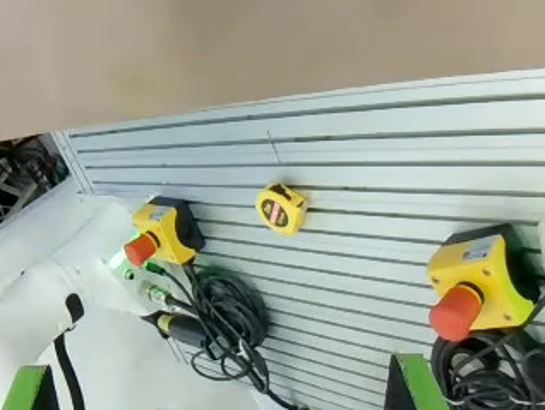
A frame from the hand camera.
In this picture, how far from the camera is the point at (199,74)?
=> Depth: 48 centimetres.
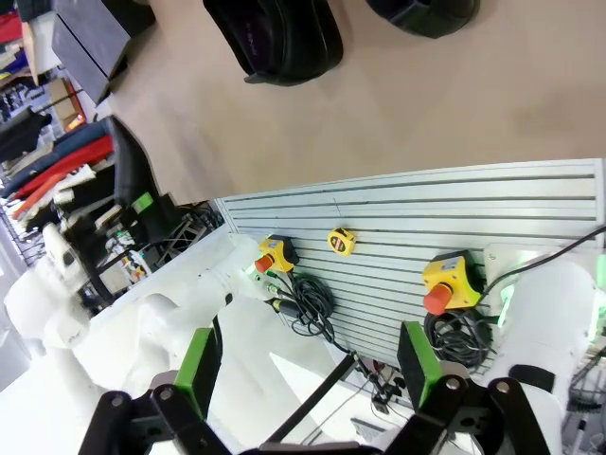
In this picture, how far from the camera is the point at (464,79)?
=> Depth: 26 centimetres.
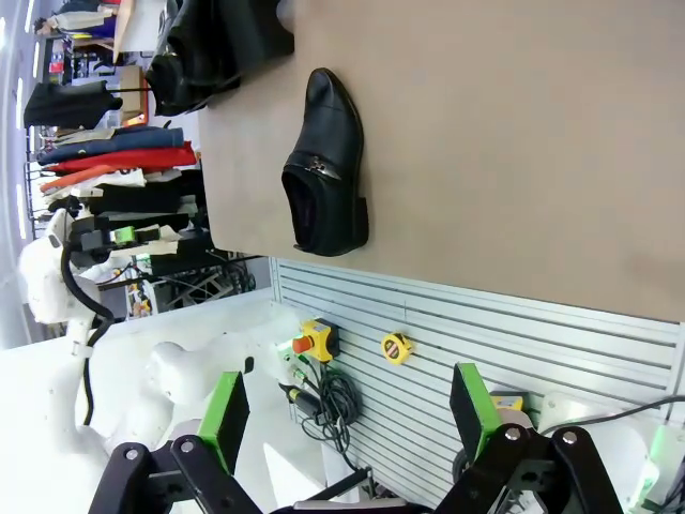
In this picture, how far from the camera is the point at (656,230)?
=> Depth: 26 centimetres.
